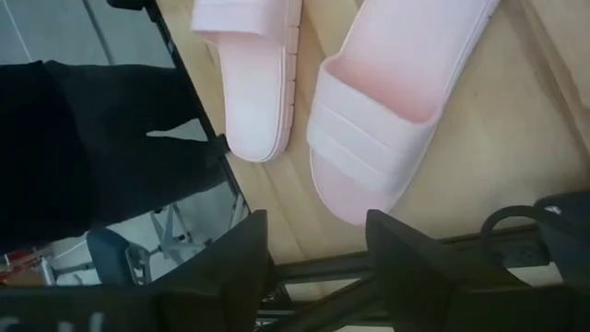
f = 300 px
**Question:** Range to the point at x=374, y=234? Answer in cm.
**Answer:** about 9.8 cm

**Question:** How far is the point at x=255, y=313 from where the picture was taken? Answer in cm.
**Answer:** about 8.7 cm

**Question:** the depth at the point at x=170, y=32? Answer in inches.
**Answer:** about 15.8 in

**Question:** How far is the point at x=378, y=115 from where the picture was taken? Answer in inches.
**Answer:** about 7.8 in

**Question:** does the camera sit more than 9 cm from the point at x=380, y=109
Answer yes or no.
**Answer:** yes

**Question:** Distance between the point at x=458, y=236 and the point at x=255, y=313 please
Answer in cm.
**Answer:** about 21.5 cm

